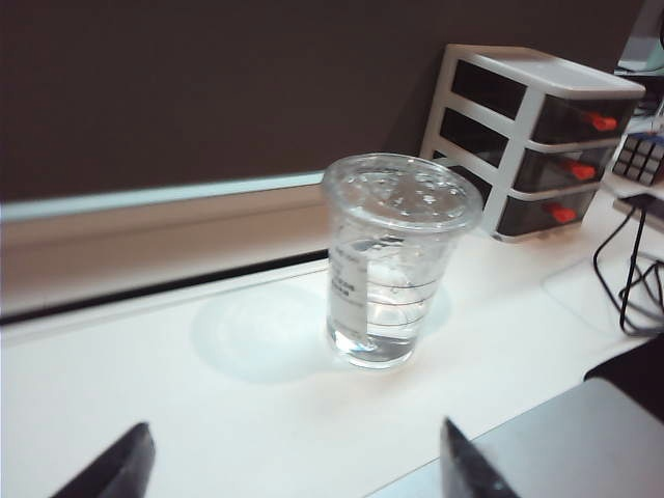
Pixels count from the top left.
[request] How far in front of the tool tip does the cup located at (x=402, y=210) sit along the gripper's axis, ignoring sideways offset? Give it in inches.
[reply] 6.6
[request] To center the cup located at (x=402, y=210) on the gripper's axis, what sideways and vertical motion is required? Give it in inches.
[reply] right: 1.6 / down: 0.9
